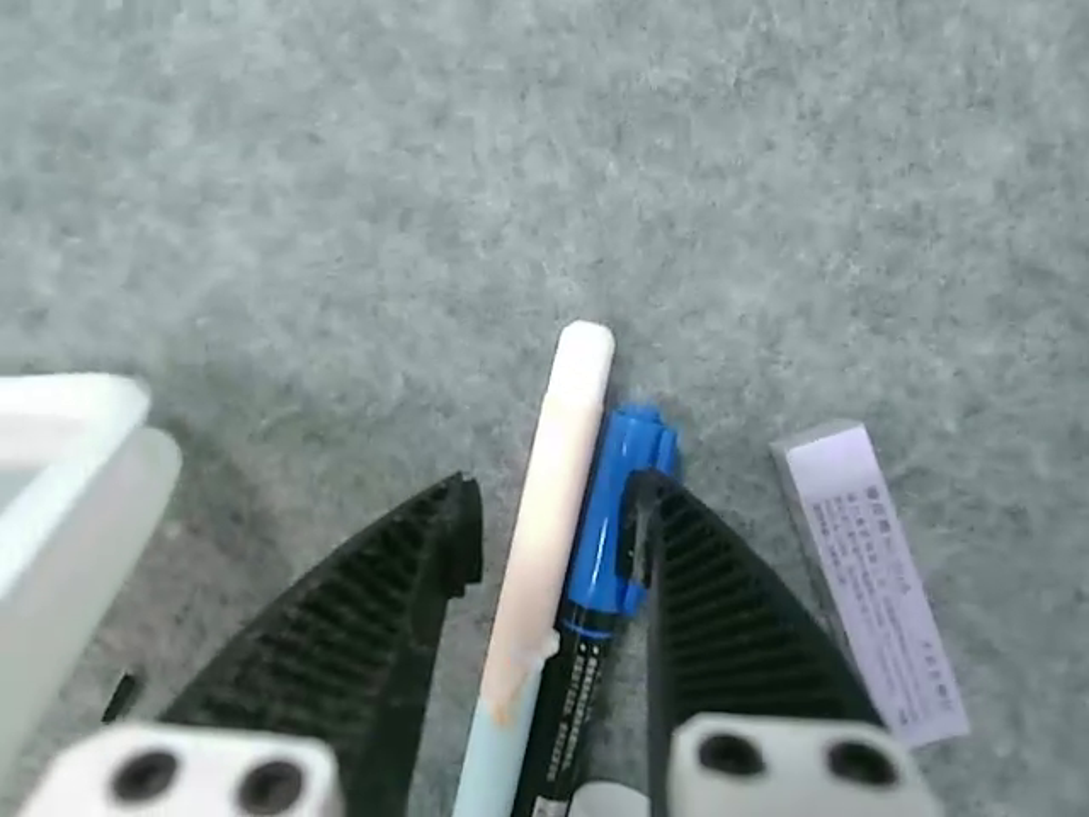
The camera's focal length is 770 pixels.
Q1. how long is the lilac eraser block
Tell me briefly.
A1. About 6.2 cm, I think.

Q2. What's the range from the camera to the lilac eraser block? Answer in a sentence.
A2. The depth is 14.1 cm.

Q3. I'm curious how wide the lilac eraser block is. Tell me briefly.
A3. About 1.6 cm across.

Q4. How far back from the lens is the blue marker? Tell me briefly.
A4. Estimated at 14.6 cm.

